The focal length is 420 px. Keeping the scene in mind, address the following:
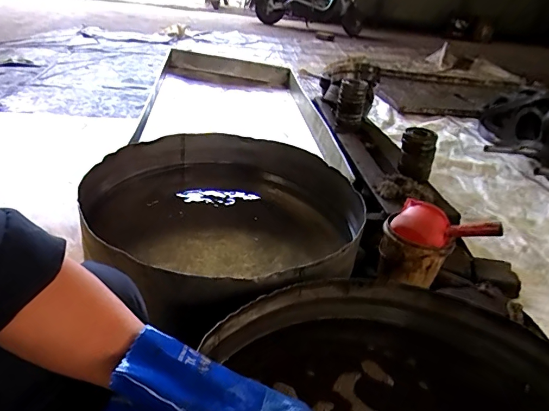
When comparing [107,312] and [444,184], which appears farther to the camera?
[444,184]

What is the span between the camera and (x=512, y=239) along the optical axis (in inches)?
58.72

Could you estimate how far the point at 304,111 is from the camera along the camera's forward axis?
2.074 m

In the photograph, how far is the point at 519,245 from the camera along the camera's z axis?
1498 millimetres

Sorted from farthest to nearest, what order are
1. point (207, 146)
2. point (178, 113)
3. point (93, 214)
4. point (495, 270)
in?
point (178, 113) > point (495, 270) > point (207, 146) > point (93, 214)

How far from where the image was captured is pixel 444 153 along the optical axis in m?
2.325

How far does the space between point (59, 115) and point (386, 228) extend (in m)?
1.785

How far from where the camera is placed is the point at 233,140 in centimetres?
114.6

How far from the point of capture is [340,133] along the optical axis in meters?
1.909

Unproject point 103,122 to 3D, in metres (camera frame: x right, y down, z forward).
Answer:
(-0.883, -0.430, 2.101)

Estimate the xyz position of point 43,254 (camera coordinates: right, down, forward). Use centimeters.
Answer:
(-19.9, 4.2, 34.8)

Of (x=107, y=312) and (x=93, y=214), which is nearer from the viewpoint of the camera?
(x=107, y=312)

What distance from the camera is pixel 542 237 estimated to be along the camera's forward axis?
1.643m

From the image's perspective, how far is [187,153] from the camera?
3.721ft

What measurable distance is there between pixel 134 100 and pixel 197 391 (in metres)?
2.315

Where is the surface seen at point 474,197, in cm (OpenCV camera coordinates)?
(86.2, -3.7, 186.1)

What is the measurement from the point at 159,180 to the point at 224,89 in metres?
1.393

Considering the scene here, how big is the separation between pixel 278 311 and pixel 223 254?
10.51 inches

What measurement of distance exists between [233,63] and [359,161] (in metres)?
1.186

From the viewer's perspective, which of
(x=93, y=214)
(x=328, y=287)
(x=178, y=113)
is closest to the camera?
(x=328, y=287)

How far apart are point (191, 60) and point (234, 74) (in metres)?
0.266

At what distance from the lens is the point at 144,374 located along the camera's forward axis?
0.334m

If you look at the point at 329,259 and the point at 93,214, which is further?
the point at 93,214
